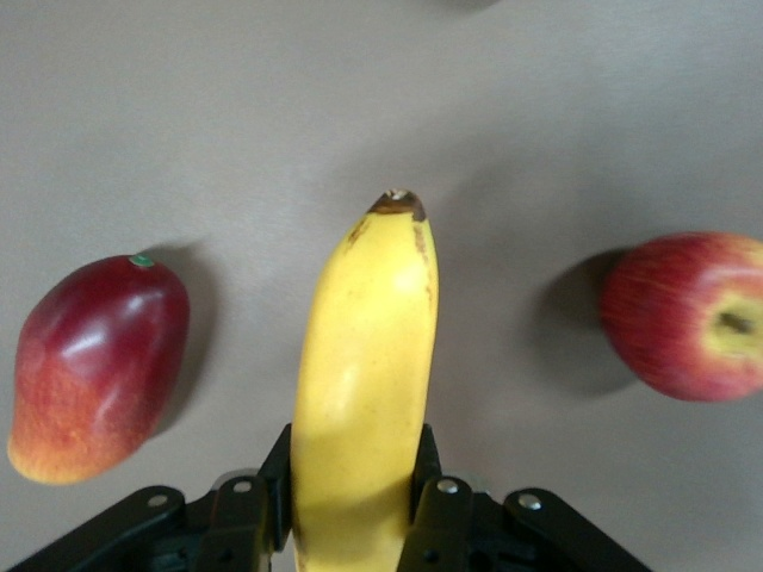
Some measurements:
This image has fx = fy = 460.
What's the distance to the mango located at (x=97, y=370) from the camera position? That's 19.6 centimetres.
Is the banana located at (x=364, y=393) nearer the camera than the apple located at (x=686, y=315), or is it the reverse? Should be the banana.
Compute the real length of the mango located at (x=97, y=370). Around 10.9 centimetres long.
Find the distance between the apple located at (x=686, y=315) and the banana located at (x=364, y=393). roughly 13.6 centimetres
